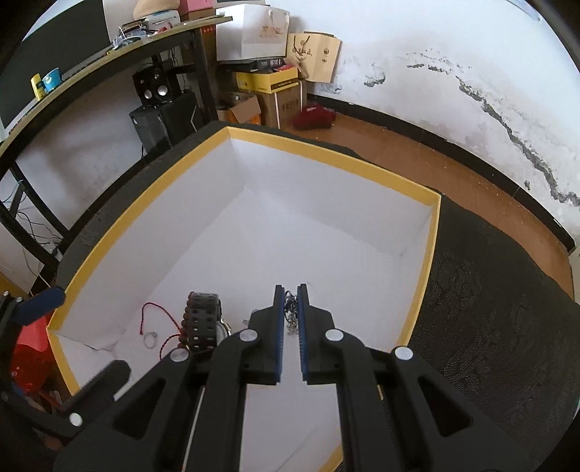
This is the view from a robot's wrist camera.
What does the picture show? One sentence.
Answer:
A black gripper points into a white bin with a yellowish rim that holds a few small items.
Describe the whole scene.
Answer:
A white bin with a yellowish rim sits on a black surface, with a black watch, a thin red cord and other small items inside. Dark gripper fingers reach over it from the bottom of the view. Behind it are a scuffed white wall, a brown floor, stacked boxes and a curved dark shelf or table with small objects on it.
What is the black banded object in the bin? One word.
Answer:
Watch
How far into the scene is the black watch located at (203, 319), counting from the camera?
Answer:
approx. 14.7 cm
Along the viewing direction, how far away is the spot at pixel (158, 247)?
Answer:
approx. 21.6 cm
